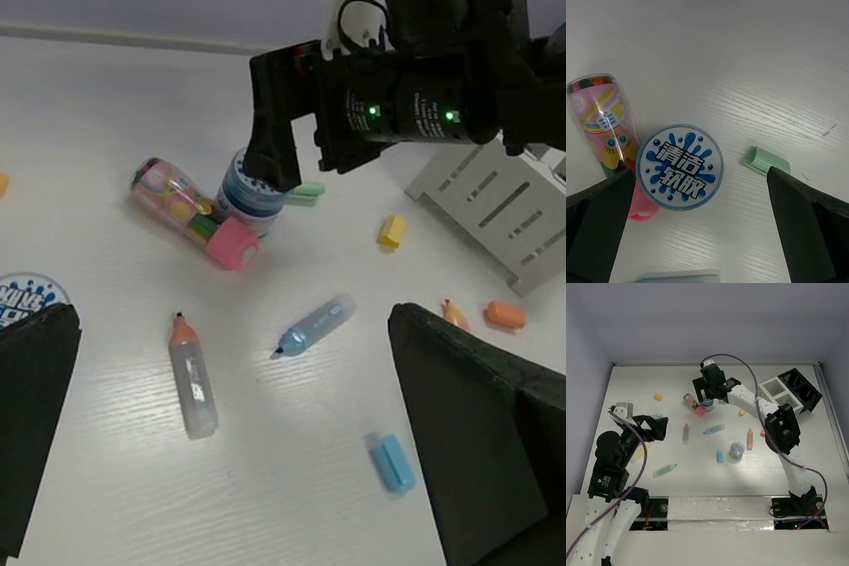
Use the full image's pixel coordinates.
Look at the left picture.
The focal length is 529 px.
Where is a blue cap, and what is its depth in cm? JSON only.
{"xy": [389, 461], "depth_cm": 43.3}
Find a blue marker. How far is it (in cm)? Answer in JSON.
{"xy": [313, 327], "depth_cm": 48.3}
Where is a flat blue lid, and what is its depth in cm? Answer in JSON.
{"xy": [20, 303], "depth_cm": 34.9}
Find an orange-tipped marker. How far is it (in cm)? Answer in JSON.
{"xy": [193, 375], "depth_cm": 42.1}
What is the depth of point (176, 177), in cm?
48.6
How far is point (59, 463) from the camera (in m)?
0.36
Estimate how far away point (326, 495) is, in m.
0.41
